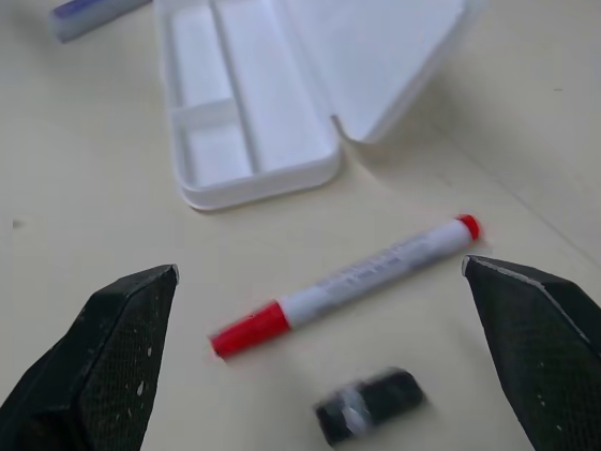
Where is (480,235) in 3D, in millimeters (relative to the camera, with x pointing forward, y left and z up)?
(213, -90, -5)

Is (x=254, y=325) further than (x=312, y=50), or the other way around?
(x=312, y=50)

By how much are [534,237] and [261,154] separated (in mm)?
148

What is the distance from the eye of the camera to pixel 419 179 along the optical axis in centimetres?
23.2

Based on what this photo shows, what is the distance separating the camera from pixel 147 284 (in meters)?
0.083

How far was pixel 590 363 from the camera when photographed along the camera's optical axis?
0.063 metres

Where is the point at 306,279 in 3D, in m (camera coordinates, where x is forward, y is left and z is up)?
(0.199, -0.003, -0.026)

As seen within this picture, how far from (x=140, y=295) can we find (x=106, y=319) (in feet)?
0.037

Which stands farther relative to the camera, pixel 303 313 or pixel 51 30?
pixel 51 30

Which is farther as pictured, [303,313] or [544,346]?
[303,313]

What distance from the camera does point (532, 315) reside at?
77mm

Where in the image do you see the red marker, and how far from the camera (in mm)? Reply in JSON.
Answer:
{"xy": [346, 285], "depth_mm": 186}

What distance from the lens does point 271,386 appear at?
6.74 inches

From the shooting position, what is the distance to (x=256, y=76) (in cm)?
27.6

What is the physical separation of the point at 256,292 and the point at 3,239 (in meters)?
0.137

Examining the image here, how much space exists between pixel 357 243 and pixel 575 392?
5.72 inches

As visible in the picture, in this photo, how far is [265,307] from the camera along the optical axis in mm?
179

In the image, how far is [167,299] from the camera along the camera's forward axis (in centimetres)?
9.6
